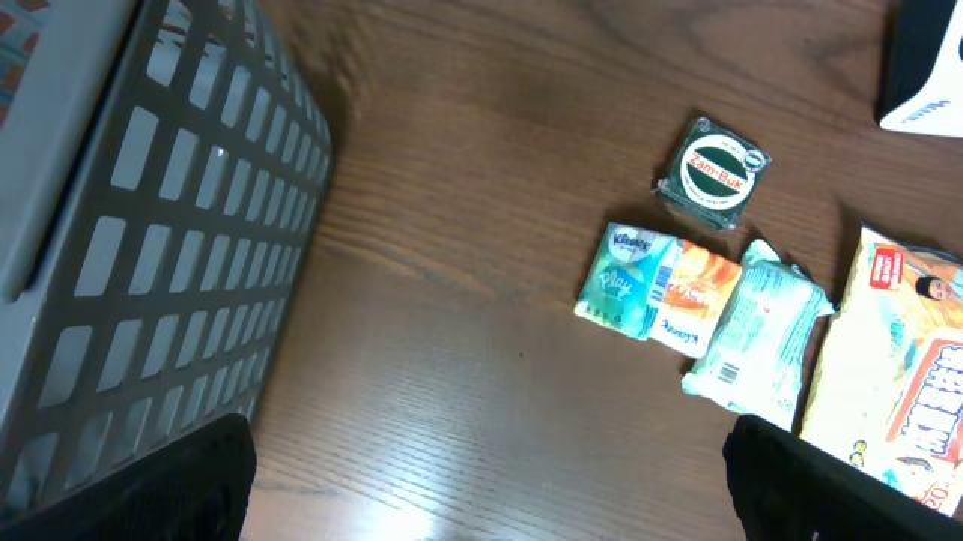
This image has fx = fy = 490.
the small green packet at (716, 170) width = 6.2 centimetres
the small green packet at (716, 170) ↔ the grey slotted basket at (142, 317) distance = 36.0 centimetres
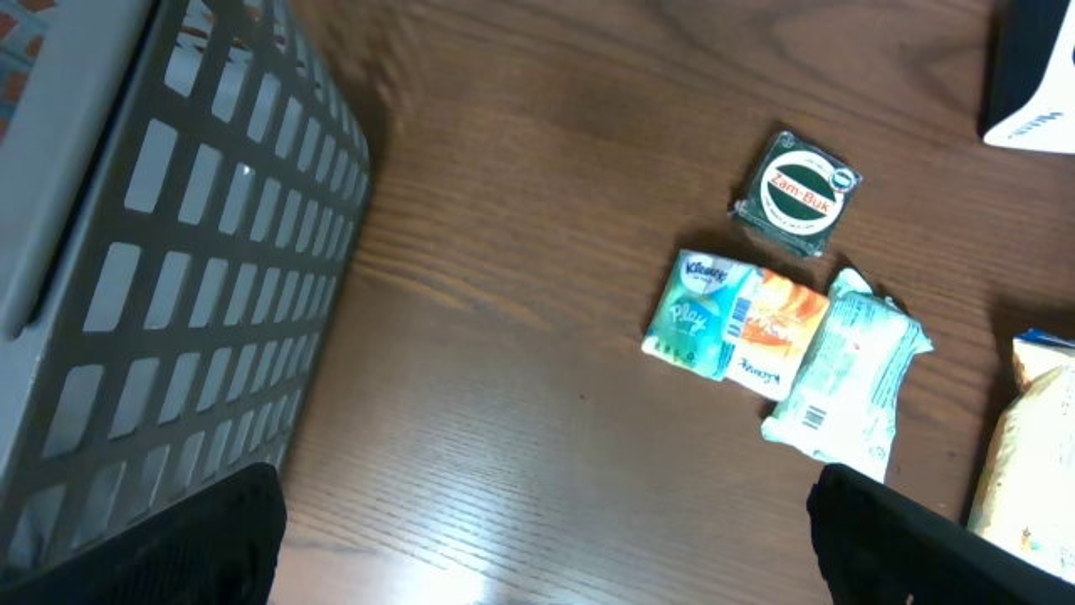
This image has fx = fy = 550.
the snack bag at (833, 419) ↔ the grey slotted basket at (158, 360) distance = 36.2 centimetres
